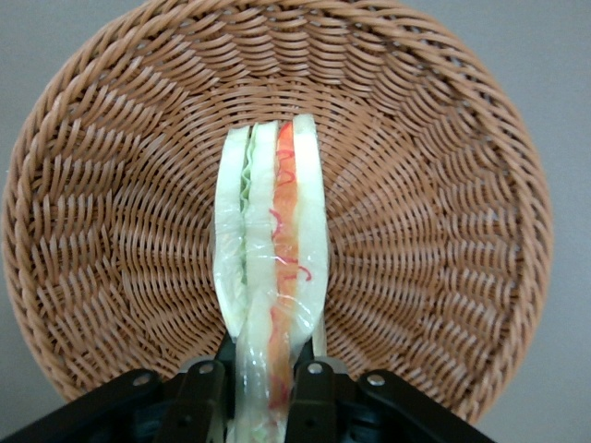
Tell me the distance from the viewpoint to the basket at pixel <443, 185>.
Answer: I'd say 22.0 centimeters.
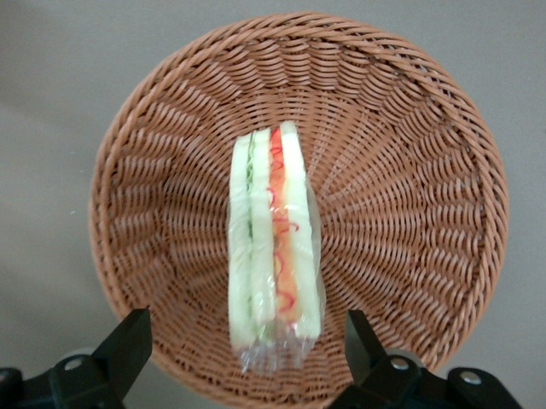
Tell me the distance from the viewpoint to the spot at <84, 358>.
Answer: I'd say 10.8 centimeters.
